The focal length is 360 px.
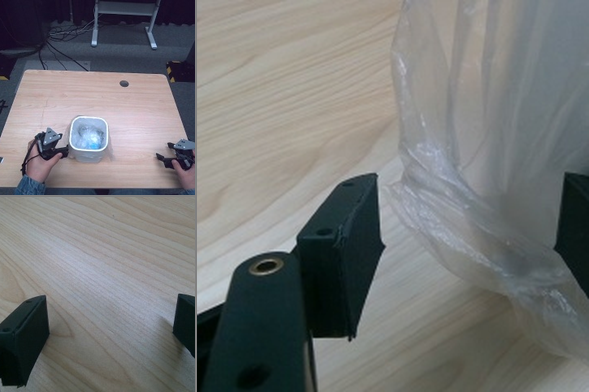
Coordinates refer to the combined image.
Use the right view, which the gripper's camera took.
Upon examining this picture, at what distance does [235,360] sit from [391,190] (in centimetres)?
13.2

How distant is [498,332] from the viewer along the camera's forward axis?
143mm

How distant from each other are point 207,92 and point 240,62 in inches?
1.23

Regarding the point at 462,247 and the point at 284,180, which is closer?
the point at 462,247

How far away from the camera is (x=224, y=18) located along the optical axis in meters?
0.277

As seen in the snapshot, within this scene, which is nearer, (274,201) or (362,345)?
(362,345)

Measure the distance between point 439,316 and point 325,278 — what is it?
0.278ft

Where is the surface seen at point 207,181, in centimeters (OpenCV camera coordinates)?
(-9.2, -0.7, 19.4)

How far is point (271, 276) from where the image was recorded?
0.232ft

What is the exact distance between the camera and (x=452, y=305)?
15.0 cm

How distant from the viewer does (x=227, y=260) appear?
0.169 meters

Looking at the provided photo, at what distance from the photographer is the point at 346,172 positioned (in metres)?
0.193

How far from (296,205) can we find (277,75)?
0.102 m

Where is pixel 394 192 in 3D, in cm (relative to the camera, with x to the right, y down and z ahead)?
(0.1, -0.2, 18.0)

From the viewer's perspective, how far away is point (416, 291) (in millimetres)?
155

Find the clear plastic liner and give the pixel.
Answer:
(481, 245)

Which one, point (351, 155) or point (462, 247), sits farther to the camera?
point (351, 155)

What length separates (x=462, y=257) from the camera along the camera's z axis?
15.7 cm
